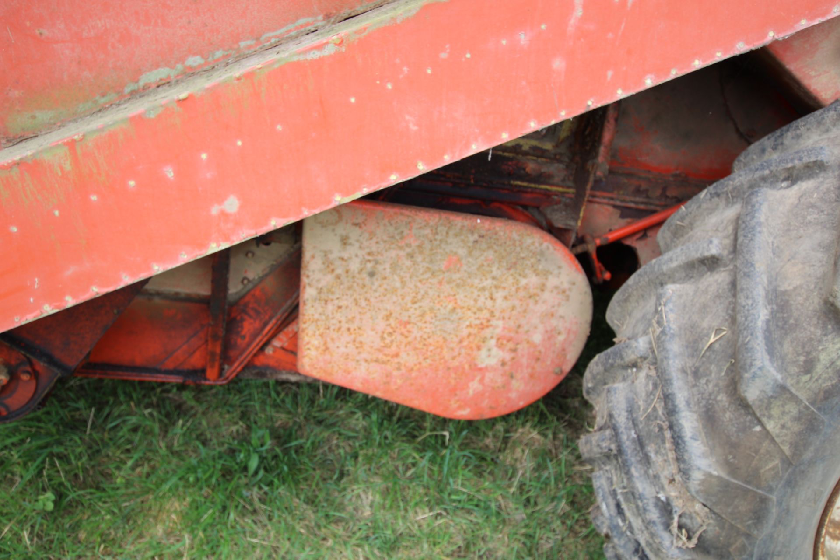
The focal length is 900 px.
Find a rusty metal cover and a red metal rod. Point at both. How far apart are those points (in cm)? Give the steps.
Rusty metal cover: pixel (439, 307), depth ≈ 230.9 cm
Red metal rod: pixel (636, 226), depth ≈ 237.4 cm
Offset in the image plane ≈ 56.4 cm
Depth offset = 237.4 - 230.9 = 6.5 cm
Straight-line distance = √(offset in the image plane² + depth offset²) = √(56.4² + 6.5²) = 56.8 cm
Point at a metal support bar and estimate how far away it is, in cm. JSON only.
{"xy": [218, 313], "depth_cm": 242.8}
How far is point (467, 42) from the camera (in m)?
1.729
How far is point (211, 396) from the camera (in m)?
2.788
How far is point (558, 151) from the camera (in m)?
2.391
